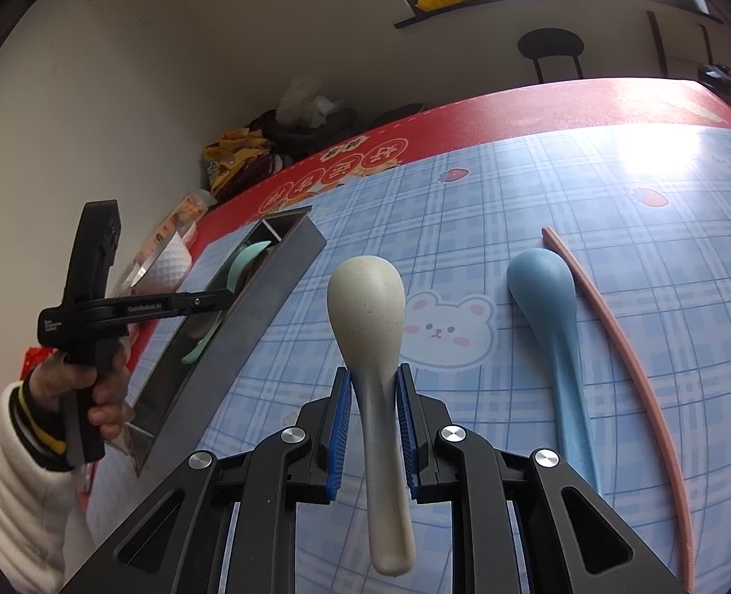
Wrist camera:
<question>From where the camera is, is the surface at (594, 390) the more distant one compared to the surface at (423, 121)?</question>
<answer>No.</answer>
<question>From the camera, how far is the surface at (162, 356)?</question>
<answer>It's about 25.0 centimeters away.</answer>
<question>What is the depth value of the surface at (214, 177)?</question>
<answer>It's 88.7 centimeters away.</answer>
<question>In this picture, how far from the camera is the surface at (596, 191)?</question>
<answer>Roughly 16.4 centimeters.</answer>
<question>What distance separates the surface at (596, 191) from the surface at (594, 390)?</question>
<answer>About 15.1 centimeters.</answer>
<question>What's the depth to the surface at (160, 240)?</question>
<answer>Roughly 70.6 centimeters from the viewpoint.</answer>
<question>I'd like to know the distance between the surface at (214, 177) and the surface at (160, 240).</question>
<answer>31.2 centimeters</answer>
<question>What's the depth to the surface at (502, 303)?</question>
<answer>About 15.6 centimeters from the camera.</answer>
